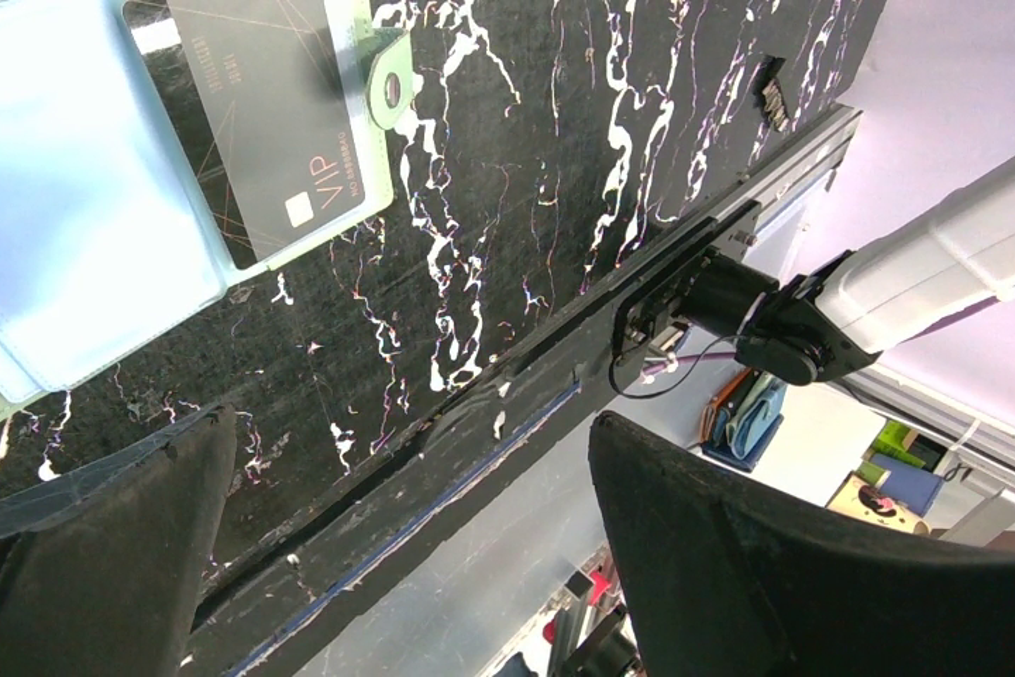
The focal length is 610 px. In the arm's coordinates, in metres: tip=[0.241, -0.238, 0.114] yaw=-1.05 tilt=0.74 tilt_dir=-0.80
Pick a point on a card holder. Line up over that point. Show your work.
Card holder: at (17, 182)
Going straight down, the gripper lands at: (230, 265)
Error right in the picture ≈ -0.047 m
Error up in the picture ≈ 0.044 m
Picture right, in the arm's axes = (cos(yaw), sin(yaw)) = (cos(-1.05), sin(-1.05)) = (0.498, -0.867)
Picture up, in the arm's axes = (-sin(yaw), cos(yaw)) = (0.867, 0.498)
Move = error right × picture right + error up × picture up = -0.047 × (0.498, -0.867) + 0.044 × (0.867, 0.498) = (0.015, 0.063) m
Target = tip + move = (0.241, -0.238) + (0.015, 0.063) = (0.256, -0.175) m
Distance to move = √(0.015² + 0.063²) = 0.065 m
Lined up before moving (within 0.02 m)? 0.065 ≥ 0.02, so no
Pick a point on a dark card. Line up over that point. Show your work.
Dark card: at (257, 113)
Going straight down, the gripper lands at: (230, 265)
Error right in the picture ≈ 0.018 m
Error up in the picture ≈ 0.046 m
Picture right, in the arm's axes = (cos(yaw), sin(yaw)) = (cos(-1.05), sin(-1.05)) = (0.498, -0.867)
Picture up, in the arm's axes = (-sin(yaw), cos(yaw)) = (0.867, 0.498)
Move = error right × picture right + error up × picture up = 0.018 × (0.498, -0.867) + 0.046 × (0.867, 0.498) = (0.049, 0.007) m
Target = tip + move = (0.241, -0.238) + (0.049, 0.007) = (0.290, -0.231) m
Distance to move = √(0.049² + 0.007²) = 0.049 m
Lined up before moving (within 0.02 m)? 0.049 ≥ 0.02, so no
